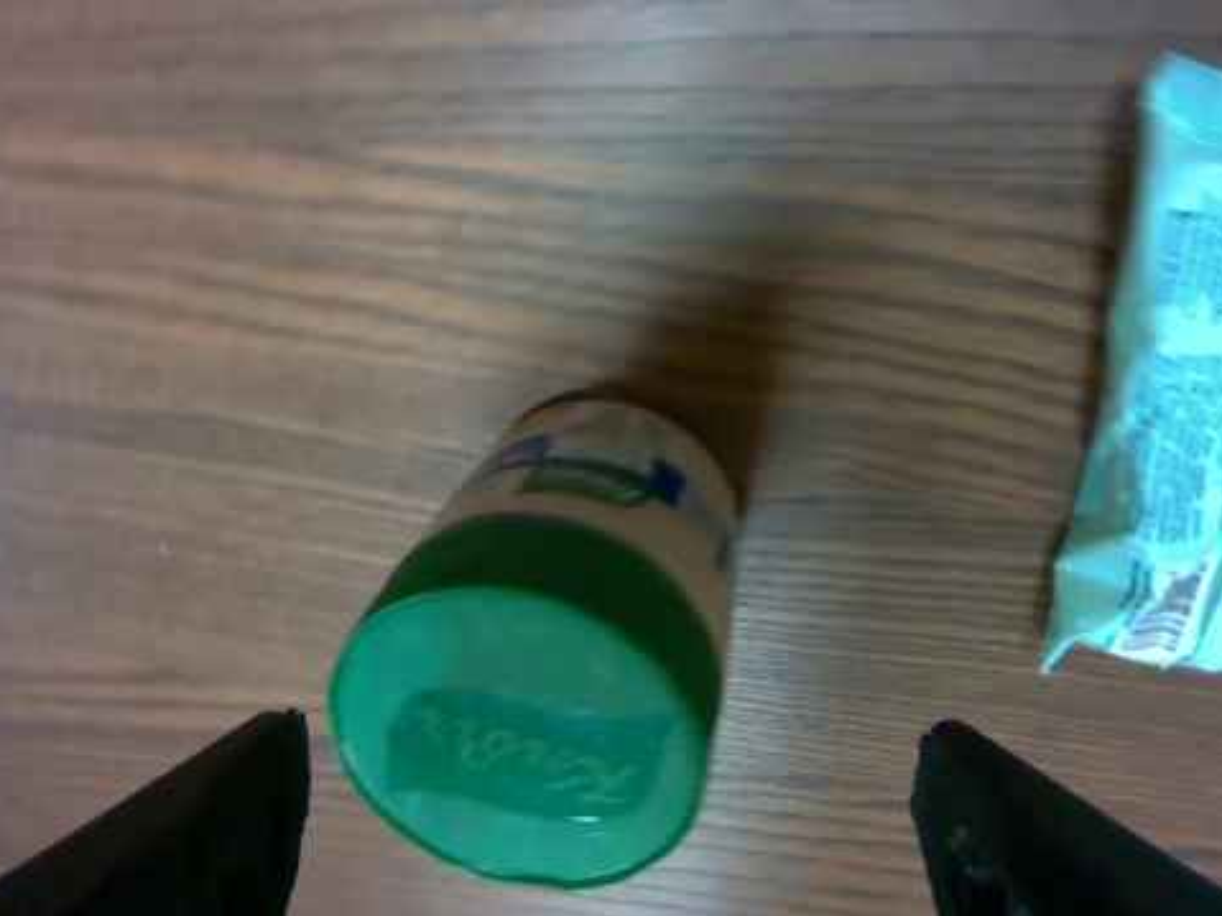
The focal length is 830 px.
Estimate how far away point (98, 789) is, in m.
0.299
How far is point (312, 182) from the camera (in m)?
0.191
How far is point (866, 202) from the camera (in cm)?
17.0
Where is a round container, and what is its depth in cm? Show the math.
Pixel: (526, 685)
Edges: (374, 605), (720, 671)
Size in pixels = √((720 − 374)² + (671 − 605)²) = 352 px
Physical size ≈ 5.8 cm
Depth = focal length × physical size / size in pixels = 830 × 5.8 / 352 = 13.7 cm
